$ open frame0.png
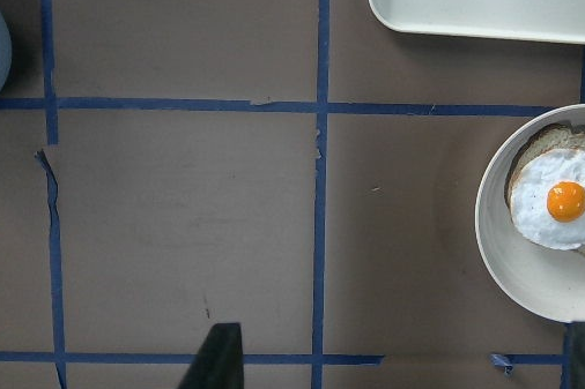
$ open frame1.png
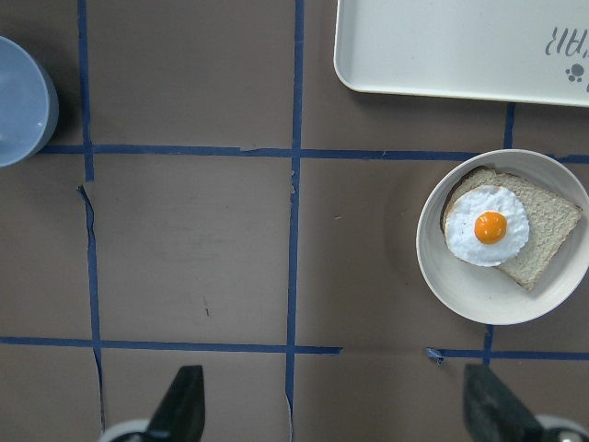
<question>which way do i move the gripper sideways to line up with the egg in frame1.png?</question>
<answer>right</answer>
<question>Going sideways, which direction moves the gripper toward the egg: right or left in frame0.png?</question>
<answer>right</answer>
